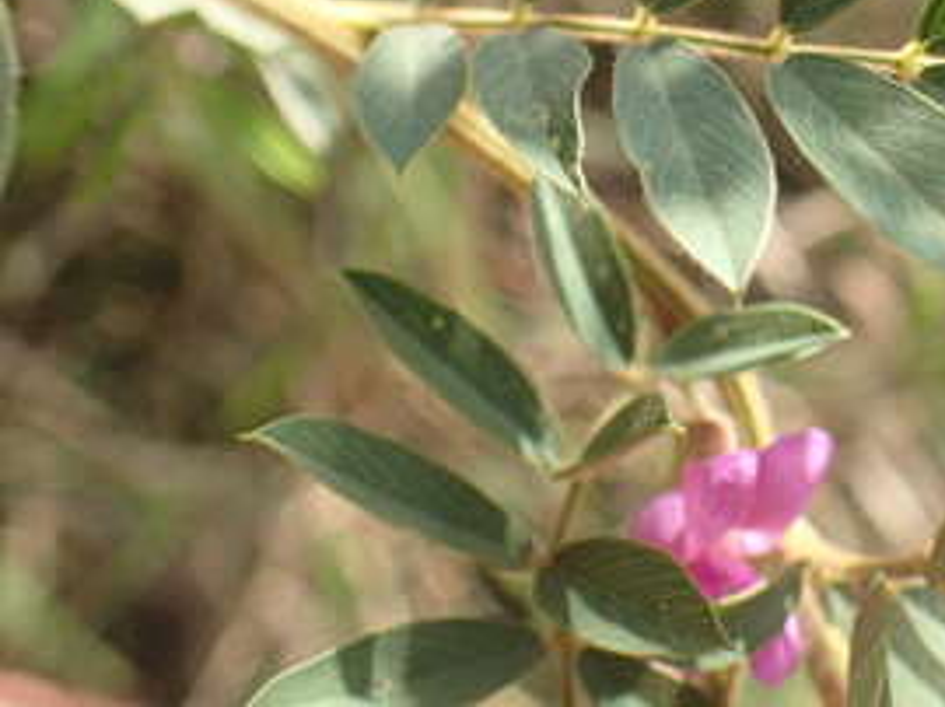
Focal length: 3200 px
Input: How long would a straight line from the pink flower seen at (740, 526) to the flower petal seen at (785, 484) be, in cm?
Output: The actual distance between the pink flower seen at (740, 526) and the flower petal seen at (785, 484) is close to 0.4cm.
